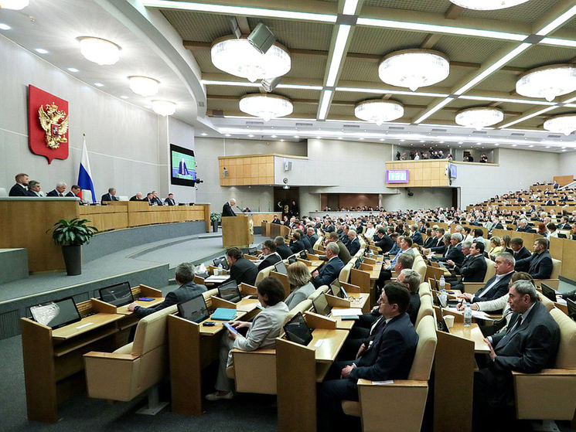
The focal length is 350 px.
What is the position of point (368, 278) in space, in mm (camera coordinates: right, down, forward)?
(1180, 919, 5091)

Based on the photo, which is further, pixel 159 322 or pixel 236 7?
pixel 236 7

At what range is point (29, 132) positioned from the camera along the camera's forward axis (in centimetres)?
797

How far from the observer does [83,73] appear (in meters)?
9.45

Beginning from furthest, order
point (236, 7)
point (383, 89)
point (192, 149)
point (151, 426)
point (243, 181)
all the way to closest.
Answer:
point (243, 181)
point (192, 149)
point (383, 89)
point (236, 7)
point (151, 426)

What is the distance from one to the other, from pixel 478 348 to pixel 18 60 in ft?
32.8

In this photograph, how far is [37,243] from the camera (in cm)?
552

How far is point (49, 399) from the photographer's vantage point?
276 cm

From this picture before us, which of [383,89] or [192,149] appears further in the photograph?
[192,149]

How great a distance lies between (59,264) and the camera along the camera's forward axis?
571 cm

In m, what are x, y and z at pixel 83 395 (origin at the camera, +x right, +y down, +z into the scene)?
(-1.88, 1.65, 3.19)

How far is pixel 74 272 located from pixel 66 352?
3.15 meters

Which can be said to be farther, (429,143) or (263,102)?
(429,143)

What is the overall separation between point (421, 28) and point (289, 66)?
9.79 feet

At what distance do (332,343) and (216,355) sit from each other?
1383mm

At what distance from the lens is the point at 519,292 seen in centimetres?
265

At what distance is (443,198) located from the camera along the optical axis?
24.9 meters

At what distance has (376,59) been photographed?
897cm

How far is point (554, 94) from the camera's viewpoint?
9555 millimetres

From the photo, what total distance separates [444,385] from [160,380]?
2.27 m

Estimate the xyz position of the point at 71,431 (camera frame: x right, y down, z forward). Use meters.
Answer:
(-1.66, 1.65, 2.66)

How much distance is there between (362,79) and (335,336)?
32.0ft

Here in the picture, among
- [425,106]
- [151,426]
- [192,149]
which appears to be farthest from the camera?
[192,149]
